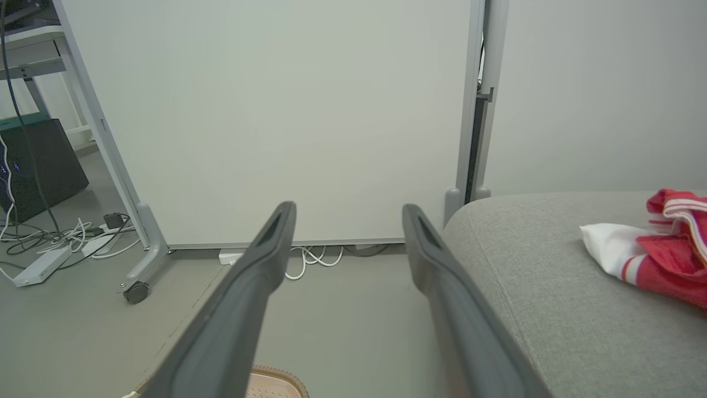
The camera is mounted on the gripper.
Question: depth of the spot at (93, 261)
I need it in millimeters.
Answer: 989

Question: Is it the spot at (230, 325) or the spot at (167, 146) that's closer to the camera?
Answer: spot at (230, 325)

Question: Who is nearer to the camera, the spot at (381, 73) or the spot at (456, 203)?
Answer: spot at (381, 73)

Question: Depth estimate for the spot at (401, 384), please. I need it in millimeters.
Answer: 532

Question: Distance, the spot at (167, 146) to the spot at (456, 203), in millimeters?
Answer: 826

